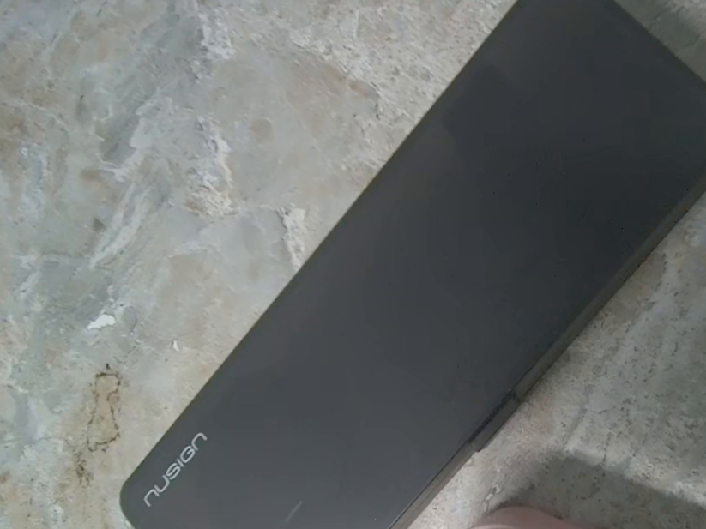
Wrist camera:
Input: distance camera the surface at (184, 308)
Answer in inches. Use a full sentence.
Output: The surface at (184, 308) has a depth from the camera of 9.0 inches.
Input: If you measured straight from the surface at (589, 172) to the surface at (1, 419) with a ruler, what would you get, in inches? Use a full sentence.
Output: The estimated distance from the surface at (1, 419) to the surface at (589, 172) is 9.0 inches.
Input: does the surface at (1, 419) sit further than 20 inches away from the lens
Output: No
Input: What is the true 3D distance from the surface at (246, 376) to the surface at (25, 159), in inches? Use a full sentence.
Output: Measured point to point, the surface at (246, 376) and the surface at (25, 159) are 5.4 inches apart.
Input: Where along the depth axis is the surface at (284, 173), counting from the camera, in inches? Use a full sentence.
Output: By my estimate, the surface at (284, 173) is 8.6 inches from the camera.
